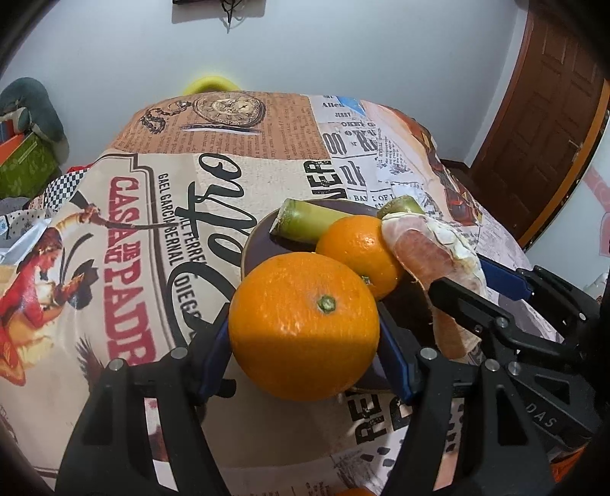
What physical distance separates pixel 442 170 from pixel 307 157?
250mm

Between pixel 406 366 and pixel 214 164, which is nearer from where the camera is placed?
pixel 406 366

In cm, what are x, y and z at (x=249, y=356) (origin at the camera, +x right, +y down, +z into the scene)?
(-2.0, 4.0, 7.7)

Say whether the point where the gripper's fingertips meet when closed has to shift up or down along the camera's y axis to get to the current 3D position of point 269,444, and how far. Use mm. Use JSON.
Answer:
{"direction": "down", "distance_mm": 84}

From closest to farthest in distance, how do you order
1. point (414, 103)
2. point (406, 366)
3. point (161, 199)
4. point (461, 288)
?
point (406, 366)
point (461, 288)
point (161, 199)
point (414, 103)

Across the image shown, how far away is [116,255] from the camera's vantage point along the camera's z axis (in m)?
0.158

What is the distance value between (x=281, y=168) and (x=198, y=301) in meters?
0.207

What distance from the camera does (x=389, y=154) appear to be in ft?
1.099

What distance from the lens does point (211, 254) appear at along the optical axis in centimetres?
18.4

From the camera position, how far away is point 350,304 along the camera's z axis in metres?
0.085

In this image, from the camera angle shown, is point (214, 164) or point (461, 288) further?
point (214, 164)

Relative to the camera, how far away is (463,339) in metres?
0.114

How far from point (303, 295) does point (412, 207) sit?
122 mm

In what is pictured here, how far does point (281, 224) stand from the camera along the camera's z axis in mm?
174

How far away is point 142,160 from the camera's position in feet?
0.774

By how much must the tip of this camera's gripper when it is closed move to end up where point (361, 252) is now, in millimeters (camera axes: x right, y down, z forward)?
(33, -31, 7)

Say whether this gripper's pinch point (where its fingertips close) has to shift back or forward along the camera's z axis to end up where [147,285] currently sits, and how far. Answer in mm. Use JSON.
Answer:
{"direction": "forward", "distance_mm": 19}

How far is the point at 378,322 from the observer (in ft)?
0.296

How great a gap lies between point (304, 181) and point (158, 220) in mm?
178

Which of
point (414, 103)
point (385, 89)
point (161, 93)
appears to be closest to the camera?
point (161, 93)

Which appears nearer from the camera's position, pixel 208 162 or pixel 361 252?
pixel 361 252

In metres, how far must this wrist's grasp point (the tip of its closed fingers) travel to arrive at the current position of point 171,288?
0.102

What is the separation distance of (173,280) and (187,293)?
0.058ft

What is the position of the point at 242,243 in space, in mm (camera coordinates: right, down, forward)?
(-56, -3, 204)

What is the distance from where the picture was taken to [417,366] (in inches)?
2.64

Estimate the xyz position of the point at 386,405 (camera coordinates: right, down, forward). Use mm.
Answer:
(56, 111, 129)

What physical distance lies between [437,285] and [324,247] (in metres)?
0.073
